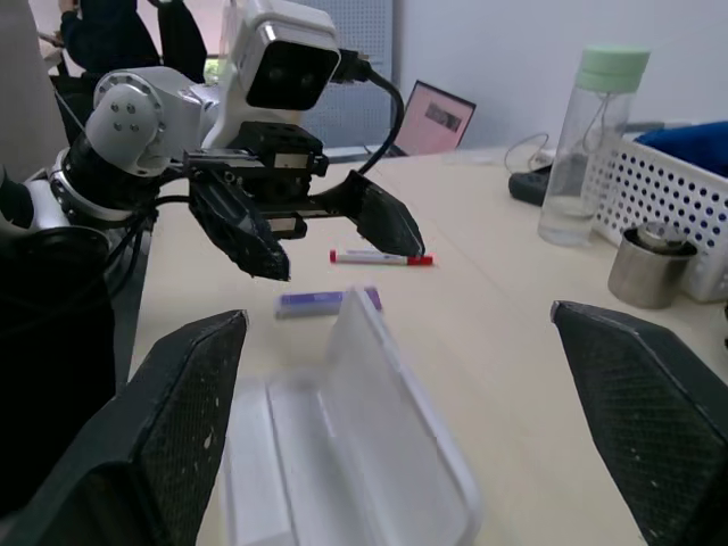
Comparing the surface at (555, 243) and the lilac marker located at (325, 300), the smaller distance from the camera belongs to the lilac marker located at (325, 300).
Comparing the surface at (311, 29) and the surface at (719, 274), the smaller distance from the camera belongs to the surface at (311, 29).
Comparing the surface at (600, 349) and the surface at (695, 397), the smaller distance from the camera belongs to the surface at (695, 397).
